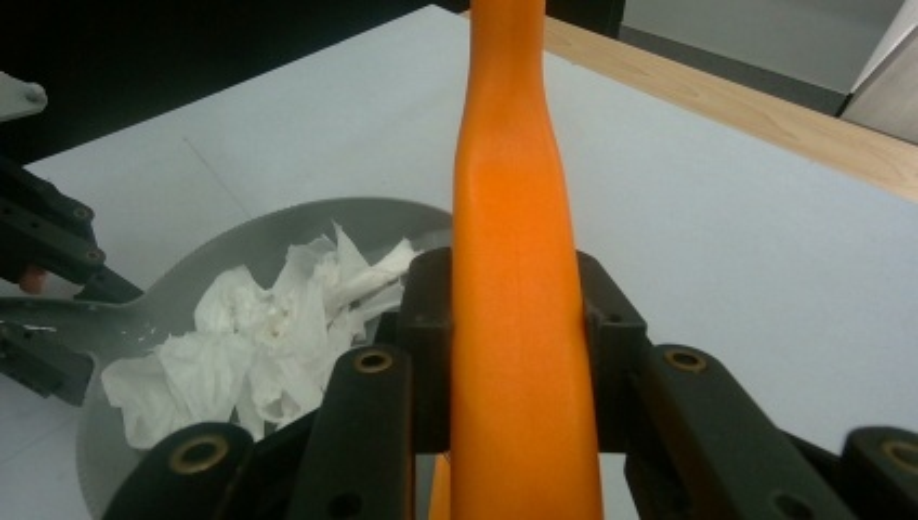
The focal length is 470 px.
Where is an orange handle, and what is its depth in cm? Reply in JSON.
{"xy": [525, 460], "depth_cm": 6.8}
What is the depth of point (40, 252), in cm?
20.2
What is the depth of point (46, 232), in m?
0.20
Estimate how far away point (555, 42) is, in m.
0.48
